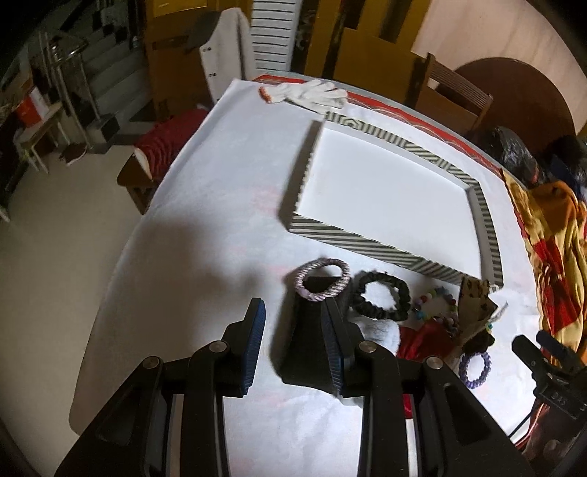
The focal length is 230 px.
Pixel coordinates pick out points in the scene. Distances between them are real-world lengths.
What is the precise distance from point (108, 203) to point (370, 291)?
1546 millimetres

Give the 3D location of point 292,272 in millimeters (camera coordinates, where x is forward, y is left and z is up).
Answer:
(232, 2, -27)

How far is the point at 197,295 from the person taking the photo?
0.206 m

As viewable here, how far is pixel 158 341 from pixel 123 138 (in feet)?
6.491

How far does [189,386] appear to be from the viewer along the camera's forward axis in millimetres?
55

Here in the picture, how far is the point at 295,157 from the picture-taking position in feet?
1.009

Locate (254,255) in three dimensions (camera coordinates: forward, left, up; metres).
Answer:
(0.234, 0.041, -0.009)

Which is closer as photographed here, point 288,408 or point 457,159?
point 288,408

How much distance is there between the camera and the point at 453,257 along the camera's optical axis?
27.3 cm

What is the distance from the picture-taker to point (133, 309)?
0.614 ft

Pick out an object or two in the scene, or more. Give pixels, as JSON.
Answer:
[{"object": "pink woven bangle", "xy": [322, 280]}]

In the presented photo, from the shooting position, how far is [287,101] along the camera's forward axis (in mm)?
381

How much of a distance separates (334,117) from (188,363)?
0.379m

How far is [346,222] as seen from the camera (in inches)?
10.53

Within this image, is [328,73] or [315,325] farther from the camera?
[328,73]

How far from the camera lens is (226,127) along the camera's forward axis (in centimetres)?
32.4

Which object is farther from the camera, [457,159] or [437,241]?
[457,159]

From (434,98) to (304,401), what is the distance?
42.08 inches
